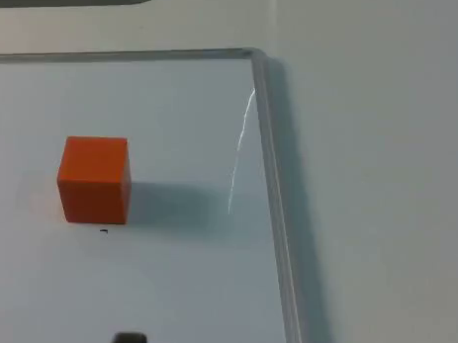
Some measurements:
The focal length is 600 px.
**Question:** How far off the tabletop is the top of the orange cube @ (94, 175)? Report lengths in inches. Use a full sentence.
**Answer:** The top of the orange cube @ (94, 175) is 2.5 inches above the tabletop.

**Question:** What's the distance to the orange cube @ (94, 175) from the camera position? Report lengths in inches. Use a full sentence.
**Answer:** From the viewpoint of this photo, the orange cube @ (94, 175) is 17.6 inches away.

